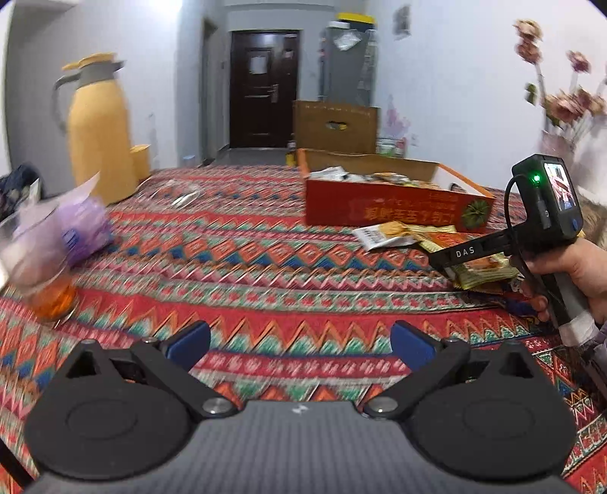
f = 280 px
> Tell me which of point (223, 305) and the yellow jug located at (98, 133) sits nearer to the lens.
Point (223, 305).
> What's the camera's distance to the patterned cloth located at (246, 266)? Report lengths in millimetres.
316 millimetres.
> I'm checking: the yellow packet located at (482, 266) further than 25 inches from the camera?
Nope.
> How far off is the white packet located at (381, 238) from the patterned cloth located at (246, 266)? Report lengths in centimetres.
18.1 centimetres.
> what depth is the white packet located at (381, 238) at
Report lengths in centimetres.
37.0 centimetres.
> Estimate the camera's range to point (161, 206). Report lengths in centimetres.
45.1 centimetres.
